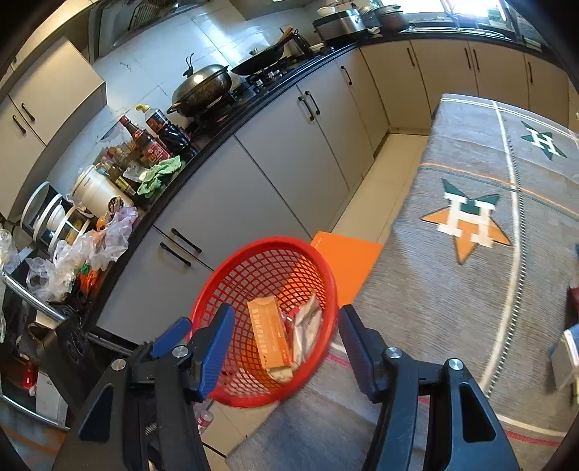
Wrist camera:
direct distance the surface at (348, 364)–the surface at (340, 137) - 113.1 centimetres
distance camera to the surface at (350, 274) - 40.7 centimetres
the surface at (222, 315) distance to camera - 10.5 centimetres
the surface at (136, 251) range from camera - 54.9 centimetres
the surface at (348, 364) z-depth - 16.0 centimetres
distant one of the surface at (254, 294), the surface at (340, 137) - the surface at (340, 137)
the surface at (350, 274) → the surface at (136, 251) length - 58.2 centimetres
